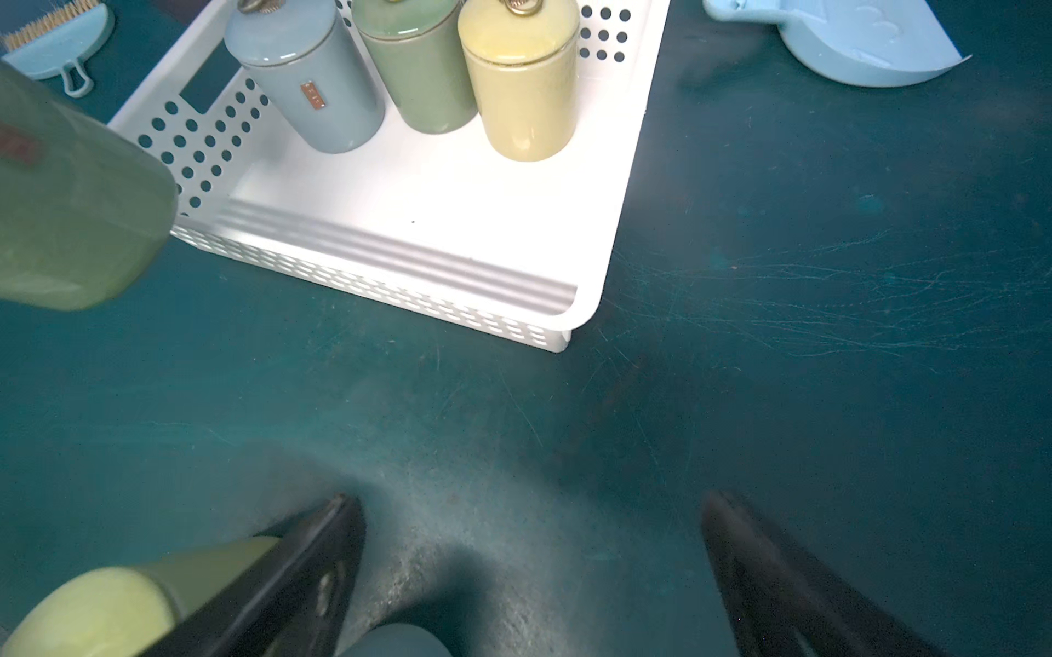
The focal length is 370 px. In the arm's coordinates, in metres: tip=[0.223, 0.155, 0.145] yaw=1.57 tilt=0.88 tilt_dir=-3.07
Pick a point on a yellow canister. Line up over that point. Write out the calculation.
Yellow canister: pixel (516, 35)
Going straight down, the gripper lands at: (547, 504)
Offset right in the picture ~ -0.011 m
Offset up in the picture ~ 0.250 m
Picture right, in the arm's axes = (cos(yaw), sin(yaw)) = (cos(1.57), sin(1.57)) = (0.001, 1.000)
Picture up, in the arm's axes = (-sin(yaw), cos(yaw)) = (-1.000, 0.001)
Move = offset right * picture right + offset up * picture up = -0.011 * (0.001, 1.000) + 0.250 * (-1.000, 0.001) = (-0.250, -0.011) m
New position = tip + move = (0.223, 0.155) + (-0.250, -0.011) = (-0.027, 0.144) m
Distance to move = sqrt((-0.250)**2 + (-0.011)**2) = 0.250 m
Lined up before the move (within 0.02 m)? 0.250 >= 0.02, so no
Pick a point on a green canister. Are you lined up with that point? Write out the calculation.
Green canister: pixel (411, 37)
Going straight down, the gripper lands at: (547, 504)
Offset right in the picture ~ -0.085 m
Offset up in the picture ~ 0.271 m
Picture right, in the arm's axes = (cos(yaw), sin(yaw)) = (cos(1.57), sin(1.57)) = (0.001, 1.000)
Picture up, in the arm's axes = (-sin(yaw), cos(yaw)) = (-1.000, 0.001)
Move = offset right * picture right + offset up * picture up = -0.085 * (0.001, 1.000) + 0.271 * (-1.000, 0.001) = (-0.271, -0.085) m
New position = tip + move = (0.223, 0.155) + (-0.271, -0.085) = (-0.048, 0.070) m
Distance to move = sqrt((-0.271)**2 + (-0.085)**2) = 0.284 m
Lined up (within 0.02 m)? 0.284 >= 0.02, so no
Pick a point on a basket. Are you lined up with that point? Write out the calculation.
Basket: pixel (487, 254)
Going straight down, the gripper lands at: (547, 504)
Offset right in the picture ~ -0.043 m
Offset up in the picture ~ 0.162 m
Picture right, in the arm's axes = (cos(yaw), sin(yaw)) = (cos(1.57), sin(1.57)) = (0.001, 1.000)
Picture up, in the arm's axes = (-sin(yaw), cos(yaw)) = (-1.000, 0.001)
Move = offset right * picture right + offset up * picture up = -0.043 * (0.001, 1.000) + 0.162 * (-1.000, 0.001) = (-0.162, -0.043) m
New position = tip + move = (0.223, 0.155) + (-0.162, -0.043) = (0.061, 0.112) m
Distance to move = sqrt((-0.162)**2 + (-0.043)**2) = 0.168 m
Lined up (within 0.02 m)? 0.168 >= 0.02, so no
